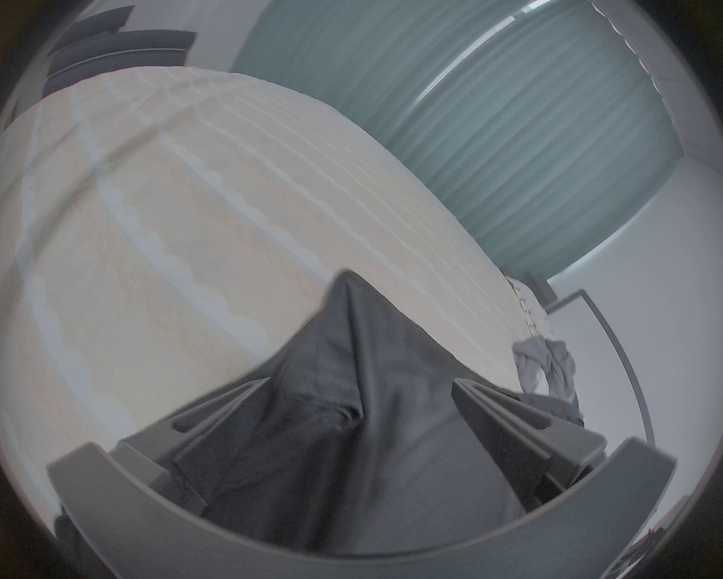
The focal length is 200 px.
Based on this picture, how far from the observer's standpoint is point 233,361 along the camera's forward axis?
0.267ft

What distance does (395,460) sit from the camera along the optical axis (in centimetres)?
9.6

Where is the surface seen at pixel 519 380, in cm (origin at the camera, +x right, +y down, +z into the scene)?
(34.7, 20.1, 33.0)

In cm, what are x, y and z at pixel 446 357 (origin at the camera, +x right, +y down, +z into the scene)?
(8.8, 7.0, 18.5)

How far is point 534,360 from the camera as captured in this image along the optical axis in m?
0.357

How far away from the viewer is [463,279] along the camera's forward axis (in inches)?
15.40

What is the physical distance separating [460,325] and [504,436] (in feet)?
0.754

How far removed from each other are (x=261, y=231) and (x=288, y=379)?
0.105 m

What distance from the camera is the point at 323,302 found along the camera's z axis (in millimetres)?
135

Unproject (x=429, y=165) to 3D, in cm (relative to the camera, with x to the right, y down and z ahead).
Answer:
(45.9, -82.1, 112.5)

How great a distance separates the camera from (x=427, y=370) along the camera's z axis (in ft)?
0.511

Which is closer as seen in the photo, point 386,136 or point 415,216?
point 415,216

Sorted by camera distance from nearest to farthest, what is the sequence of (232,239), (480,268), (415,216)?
1. (232,239)
2. (415,216)
3. (480,268)

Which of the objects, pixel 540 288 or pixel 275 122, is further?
pixel 540 288

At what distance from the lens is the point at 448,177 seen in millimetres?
1128

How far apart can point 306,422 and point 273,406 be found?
0.018 m

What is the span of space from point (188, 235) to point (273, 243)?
59 millimetres

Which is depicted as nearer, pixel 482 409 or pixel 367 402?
pixel 482 409

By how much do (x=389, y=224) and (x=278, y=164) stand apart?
17.5cm

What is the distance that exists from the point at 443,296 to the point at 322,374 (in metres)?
0.221

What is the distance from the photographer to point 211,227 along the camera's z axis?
107 millimetres

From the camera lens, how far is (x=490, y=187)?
106.8cm

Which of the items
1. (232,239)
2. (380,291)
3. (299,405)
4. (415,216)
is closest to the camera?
(299,405)
